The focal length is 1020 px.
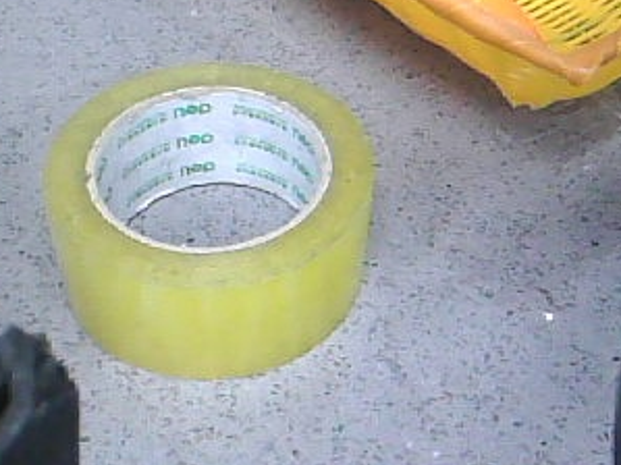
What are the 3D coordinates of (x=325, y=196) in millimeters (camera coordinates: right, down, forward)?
(5, -12, 339)

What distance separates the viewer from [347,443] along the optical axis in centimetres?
33.0

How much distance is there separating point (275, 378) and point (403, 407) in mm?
45

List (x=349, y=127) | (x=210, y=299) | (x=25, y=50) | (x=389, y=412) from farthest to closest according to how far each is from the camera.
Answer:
(x=25, y=50) > (x=349, y=127) > (x=389, y=412) > (x=210, y=299)

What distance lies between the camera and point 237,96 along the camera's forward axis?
14.82 inches

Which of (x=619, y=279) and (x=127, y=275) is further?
(x=619, y=279)

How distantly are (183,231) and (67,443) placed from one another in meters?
0.289

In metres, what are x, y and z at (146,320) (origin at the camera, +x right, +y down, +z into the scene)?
(-0.052, 0.028, 0.328)

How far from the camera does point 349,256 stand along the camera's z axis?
342 millimetres

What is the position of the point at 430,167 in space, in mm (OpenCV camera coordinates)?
(50, -27, 417)

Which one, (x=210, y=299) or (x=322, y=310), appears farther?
(x=322, y=310)

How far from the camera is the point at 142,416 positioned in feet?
1.107

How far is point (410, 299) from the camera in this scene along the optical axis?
37.0cm

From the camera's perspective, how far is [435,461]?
0.326m

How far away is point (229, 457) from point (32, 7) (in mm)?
261

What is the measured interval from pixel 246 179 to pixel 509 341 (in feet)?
0.406

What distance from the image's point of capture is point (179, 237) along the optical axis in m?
0.392

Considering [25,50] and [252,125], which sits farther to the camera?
[25,50]

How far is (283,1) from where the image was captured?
0.493 m

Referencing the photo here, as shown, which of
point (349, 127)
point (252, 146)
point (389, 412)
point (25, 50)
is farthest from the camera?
point (25, 50)

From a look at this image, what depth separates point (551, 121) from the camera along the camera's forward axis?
43.7 centimetres

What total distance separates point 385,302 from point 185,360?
7.6 cm

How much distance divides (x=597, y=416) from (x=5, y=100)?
0.274 m
